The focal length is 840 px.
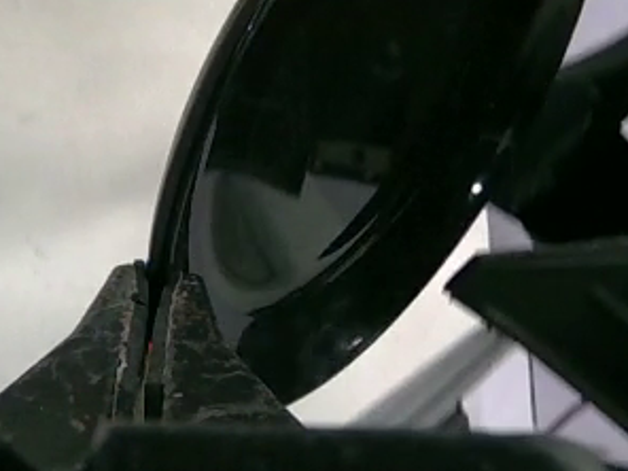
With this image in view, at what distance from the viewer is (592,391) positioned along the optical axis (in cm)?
24.2

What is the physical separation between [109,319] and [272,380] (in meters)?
0.105

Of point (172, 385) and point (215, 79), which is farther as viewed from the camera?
point (215, 79)

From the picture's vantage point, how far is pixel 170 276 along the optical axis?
136mm

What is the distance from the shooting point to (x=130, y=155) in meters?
0.364

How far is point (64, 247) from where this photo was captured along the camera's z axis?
12.97 inches

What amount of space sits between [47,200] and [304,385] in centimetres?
15.2

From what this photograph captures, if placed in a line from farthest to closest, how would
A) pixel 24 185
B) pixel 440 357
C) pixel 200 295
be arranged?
pixel 440 357 → pixel 24 185 → pixel 200 295

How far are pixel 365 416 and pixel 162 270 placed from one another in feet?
1.485

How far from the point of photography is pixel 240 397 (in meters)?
0.088

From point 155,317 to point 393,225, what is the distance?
0.129 m

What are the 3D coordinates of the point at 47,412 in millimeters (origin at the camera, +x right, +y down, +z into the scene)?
(-27, 18, 81)

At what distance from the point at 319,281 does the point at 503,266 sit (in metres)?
0.047

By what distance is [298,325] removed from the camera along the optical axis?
223 mm

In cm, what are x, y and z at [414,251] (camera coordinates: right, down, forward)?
(2.8, 0.4, 24.6)

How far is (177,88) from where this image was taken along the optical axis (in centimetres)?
39.5

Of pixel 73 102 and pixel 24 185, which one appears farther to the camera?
pixel 73 102

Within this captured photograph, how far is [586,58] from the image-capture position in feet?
0.999

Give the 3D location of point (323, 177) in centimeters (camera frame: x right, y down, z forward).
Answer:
(0.2, -1.5, 21.1)

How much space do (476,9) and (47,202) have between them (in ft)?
0.608

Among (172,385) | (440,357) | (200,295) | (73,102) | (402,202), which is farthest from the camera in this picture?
(440,357)

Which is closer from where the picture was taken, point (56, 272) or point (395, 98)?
point (395, 98)

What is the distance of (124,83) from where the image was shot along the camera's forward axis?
0.361m
